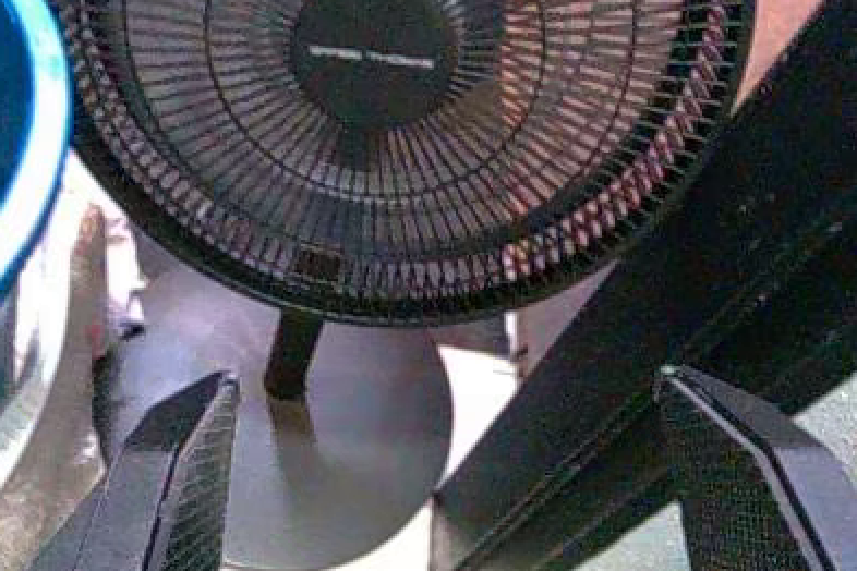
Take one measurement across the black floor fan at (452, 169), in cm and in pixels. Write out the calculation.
Physical span ≈ 30.5 cm
Endpoints: (90, 169), (694, 169)
Span in pixels = 694 - 90 = 604 px
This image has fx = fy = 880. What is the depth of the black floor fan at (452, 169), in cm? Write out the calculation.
Distance from the camera = focal length * physical span / span in pixels = 880 * 30.5 / 604 = 44.4 cm
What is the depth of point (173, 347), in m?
0.811
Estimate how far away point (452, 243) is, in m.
0.485
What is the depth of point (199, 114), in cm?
45.0
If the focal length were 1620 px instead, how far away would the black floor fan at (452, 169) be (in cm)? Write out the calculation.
Distance from the camera = focal length * physical span / span in pixels = 1620 * 30.5 / 604 = 81.8 cm
